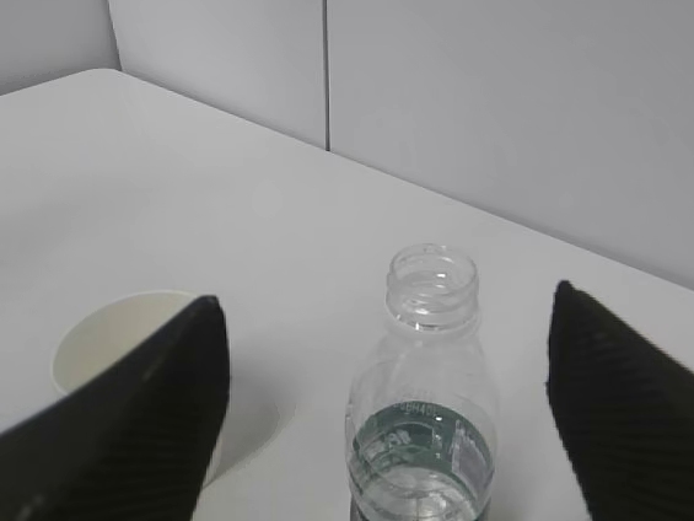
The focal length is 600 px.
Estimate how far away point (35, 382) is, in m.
0.38
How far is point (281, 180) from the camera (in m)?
0.60
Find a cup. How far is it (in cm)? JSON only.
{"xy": [105, 342], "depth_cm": 30.0}
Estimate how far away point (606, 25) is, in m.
0.43
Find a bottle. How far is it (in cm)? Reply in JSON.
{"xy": [424, 422], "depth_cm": 21.1}
